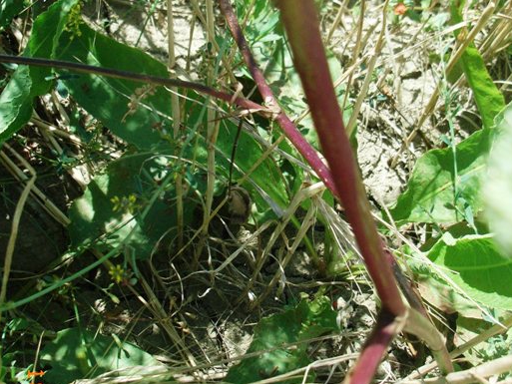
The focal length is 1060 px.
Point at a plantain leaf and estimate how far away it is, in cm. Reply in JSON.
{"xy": [445, 183], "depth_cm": 61.5}
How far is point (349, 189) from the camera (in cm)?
36.8
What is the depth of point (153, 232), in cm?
58.6
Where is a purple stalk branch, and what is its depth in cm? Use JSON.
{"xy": [322, 109], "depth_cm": 35.8}
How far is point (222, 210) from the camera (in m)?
0.623
